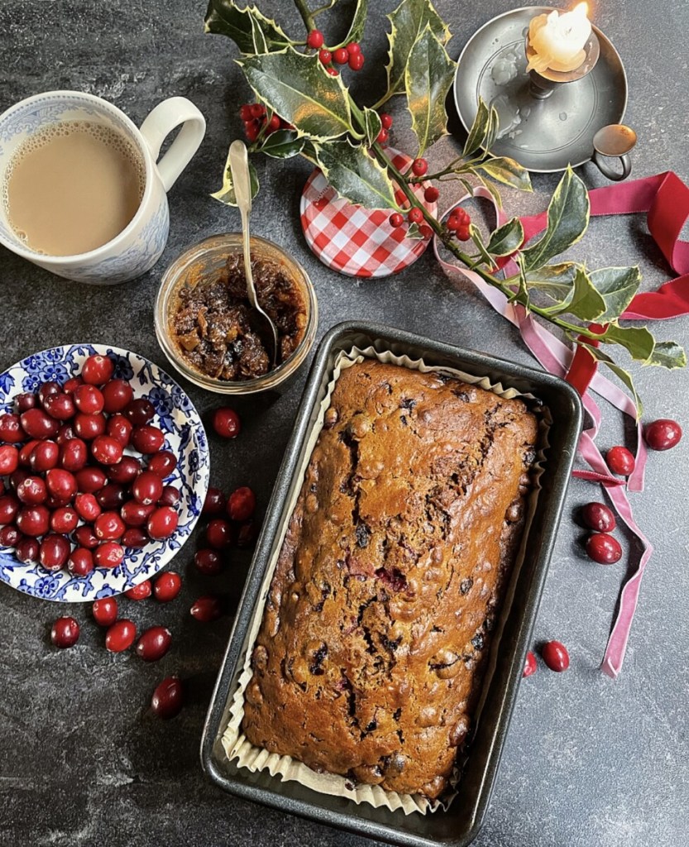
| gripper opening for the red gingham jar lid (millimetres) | 70 |
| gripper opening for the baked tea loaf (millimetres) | 103 |
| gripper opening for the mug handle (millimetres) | 30 |
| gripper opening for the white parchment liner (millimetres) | 114 |
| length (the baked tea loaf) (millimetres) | 190 |
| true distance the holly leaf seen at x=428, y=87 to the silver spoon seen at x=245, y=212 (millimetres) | 107 |
